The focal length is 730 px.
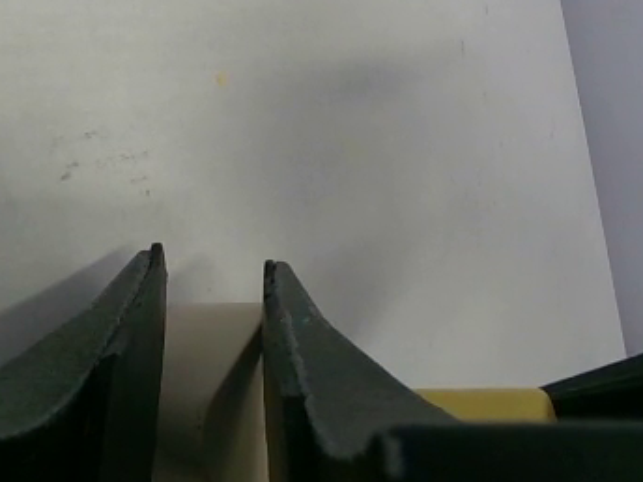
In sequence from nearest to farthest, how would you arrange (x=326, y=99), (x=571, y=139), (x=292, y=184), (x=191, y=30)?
(x=191, y=30) → (x=292, y=184) → (x=326, y=99) → (x=571, y=139)

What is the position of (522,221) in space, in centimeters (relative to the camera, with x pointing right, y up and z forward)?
(11.2, 1.2, 42.6)

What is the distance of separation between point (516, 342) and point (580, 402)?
24.6 cm

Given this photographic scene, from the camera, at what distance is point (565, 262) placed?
0.512 m

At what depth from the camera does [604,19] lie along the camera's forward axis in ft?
2.227

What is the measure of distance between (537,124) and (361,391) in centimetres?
42.8

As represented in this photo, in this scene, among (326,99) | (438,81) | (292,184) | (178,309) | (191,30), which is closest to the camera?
(178,309)

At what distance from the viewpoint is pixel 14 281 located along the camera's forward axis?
5.06 inches

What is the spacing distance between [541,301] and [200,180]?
312mm

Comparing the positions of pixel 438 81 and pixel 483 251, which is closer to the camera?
pixel 438 81

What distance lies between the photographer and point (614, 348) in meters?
0.633

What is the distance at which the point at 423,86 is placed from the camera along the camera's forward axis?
0.314m

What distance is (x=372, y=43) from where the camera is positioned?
0.274m

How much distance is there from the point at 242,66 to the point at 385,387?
0.132 metres

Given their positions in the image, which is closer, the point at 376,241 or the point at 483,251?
the point at 376,241

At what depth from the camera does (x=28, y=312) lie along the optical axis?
0.430 ft

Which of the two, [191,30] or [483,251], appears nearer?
[191,30]

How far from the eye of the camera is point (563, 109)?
56.1 cm

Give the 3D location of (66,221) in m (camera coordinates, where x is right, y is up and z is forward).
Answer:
(-0.050, 0.004, 0.140)

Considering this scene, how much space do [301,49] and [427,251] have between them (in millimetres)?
109

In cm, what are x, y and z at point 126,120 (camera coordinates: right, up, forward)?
(-4.3, 2.7, 15.7)

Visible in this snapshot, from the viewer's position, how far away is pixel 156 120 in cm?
16.5

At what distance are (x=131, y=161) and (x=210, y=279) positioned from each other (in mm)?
37
